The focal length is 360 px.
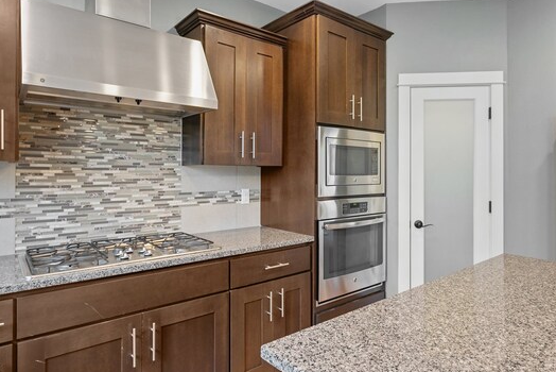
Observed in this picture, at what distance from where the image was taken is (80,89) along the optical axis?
5.69 feet

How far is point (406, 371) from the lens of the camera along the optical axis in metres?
0.77

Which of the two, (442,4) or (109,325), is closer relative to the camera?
(109,325)

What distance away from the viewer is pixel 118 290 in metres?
1.69

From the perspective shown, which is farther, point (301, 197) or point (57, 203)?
point (301, 197)

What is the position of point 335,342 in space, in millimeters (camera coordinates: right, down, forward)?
(144, 388, 909)

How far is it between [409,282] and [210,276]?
6.04ft

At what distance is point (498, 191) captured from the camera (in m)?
2.88

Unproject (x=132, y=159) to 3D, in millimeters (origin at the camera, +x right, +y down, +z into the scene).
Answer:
(-931, -168, 2350)

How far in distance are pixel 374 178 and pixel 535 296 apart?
1727 mm

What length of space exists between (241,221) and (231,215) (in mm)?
100

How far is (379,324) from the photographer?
3.32 ft

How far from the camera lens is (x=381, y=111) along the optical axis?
296 cm

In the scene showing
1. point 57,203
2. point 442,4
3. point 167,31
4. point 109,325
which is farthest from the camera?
point 442,4

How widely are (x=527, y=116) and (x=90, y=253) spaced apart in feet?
10.4

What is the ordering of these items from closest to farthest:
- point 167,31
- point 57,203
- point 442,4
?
point 57,203 → point 167,31 → point 442,4

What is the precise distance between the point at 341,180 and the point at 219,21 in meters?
1.35

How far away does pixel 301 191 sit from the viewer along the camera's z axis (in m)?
2.59

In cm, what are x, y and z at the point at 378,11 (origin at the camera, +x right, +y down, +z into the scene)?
(88, -154, 316)

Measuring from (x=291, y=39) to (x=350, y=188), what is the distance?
1.19 m

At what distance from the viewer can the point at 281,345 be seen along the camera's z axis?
905 millimetres

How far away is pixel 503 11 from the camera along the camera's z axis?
2906 millimetres
